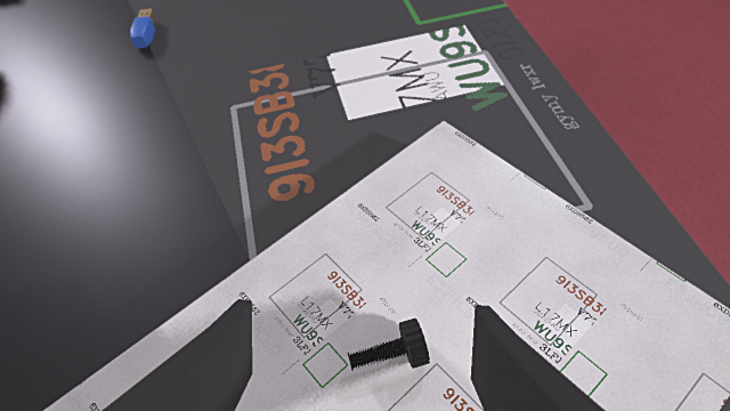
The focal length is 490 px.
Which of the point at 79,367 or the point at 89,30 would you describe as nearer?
the point at 79,367

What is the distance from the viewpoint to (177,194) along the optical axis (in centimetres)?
24.1

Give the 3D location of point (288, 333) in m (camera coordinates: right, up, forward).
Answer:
(-0.026, -0.043, 0.167)

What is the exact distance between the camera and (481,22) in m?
0.309

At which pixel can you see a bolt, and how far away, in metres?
[399, 347], 0.152 metres

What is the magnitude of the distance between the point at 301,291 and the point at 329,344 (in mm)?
22

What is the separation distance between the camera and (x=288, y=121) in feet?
0.875

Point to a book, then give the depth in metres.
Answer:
[435,271], 0.178 metres

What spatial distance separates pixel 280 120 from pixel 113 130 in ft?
0.303

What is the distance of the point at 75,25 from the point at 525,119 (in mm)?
303

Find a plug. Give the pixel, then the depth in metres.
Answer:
(143, 29), 0.311 metres

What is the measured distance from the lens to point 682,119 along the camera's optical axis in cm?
144.7

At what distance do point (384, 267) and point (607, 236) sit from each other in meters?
0.082

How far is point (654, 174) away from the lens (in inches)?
52.52

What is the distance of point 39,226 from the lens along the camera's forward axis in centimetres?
23.5

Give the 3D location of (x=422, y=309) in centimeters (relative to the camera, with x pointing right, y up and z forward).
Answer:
(2.0, -3.6, 16.9)

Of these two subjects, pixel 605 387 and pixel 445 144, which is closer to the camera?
pixel 605 387

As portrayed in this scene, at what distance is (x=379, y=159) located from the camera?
246 mm

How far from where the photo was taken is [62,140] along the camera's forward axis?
27.0cm

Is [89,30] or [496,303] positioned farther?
[89,30]
